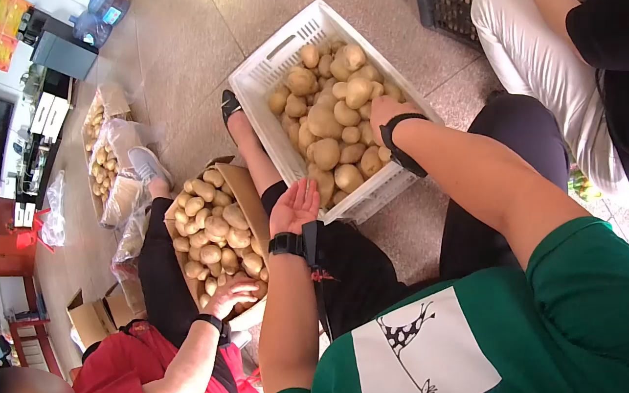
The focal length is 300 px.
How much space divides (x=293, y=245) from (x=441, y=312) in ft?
0.895

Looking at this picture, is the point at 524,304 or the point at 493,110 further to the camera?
the point at 493,110

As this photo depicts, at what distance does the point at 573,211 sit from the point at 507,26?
0.376 meters

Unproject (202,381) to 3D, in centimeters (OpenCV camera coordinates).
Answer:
(-25.4, 37.6, 51.1)

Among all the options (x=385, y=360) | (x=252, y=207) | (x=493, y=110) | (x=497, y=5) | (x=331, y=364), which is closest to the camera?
(x=385, y=360)

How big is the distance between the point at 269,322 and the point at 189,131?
3.429 feet

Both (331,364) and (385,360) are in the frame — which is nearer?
(385,360)

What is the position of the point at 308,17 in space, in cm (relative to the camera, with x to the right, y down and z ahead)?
(-3.6, -46.5, 69.3)

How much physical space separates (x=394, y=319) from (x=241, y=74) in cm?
70.9

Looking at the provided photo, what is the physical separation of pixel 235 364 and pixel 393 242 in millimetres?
583

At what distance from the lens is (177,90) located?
131.7 centimetres

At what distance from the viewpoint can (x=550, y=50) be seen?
0.335 metres

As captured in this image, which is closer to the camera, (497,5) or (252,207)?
(497,5)

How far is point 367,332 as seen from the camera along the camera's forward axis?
1.000 feet

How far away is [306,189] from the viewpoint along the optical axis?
606mm

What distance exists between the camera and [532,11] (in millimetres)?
335

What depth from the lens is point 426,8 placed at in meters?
0.711

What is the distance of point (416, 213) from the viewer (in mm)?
776

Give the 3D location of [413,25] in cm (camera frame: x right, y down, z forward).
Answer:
(29.5, -55.6, 82.4)

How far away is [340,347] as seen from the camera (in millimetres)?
307

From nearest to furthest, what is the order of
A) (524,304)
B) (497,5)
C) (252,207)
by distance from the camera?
(524,304) < (497,5) < (252,207)

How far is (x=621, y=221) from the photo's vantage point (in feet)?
1.686

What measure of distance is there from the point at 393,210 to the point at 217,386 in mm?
670
